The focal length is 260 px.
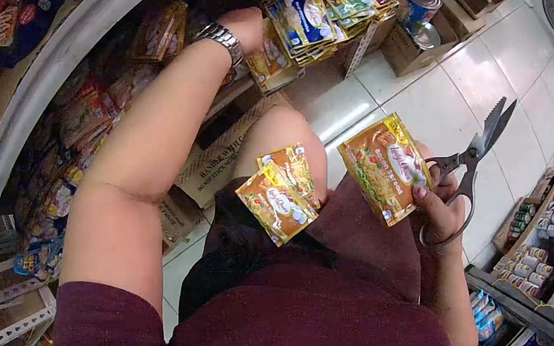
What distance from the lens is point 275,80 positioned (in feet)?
1.48

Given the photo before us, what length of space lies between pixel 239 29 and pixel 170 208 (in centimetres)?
50.4

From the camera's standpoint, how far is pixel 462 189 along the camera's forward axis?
0.734ft

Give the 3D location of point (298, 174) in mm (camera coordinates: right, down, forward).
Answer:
(33, 2, 399)

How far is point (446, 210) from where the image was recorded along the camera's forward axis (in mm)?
235

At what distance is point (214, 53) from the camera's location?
0.26m

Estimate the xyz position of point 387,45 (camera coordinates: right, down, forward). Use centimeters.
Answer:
(43.9, -51.6, 88.2)

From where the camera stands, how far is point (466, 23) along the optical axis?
995 mm

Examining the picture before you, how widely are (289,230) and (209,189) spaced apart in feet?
0.88

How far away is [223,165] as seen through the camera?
567mm

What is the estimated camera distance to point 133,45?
1.042 feet

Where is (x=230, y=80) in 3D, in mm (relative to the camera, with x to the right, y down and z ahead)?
(-78, -159, 422)

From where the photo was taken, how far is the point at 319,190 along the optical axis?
0.45 metres

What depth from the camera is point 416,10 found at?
2.074ft
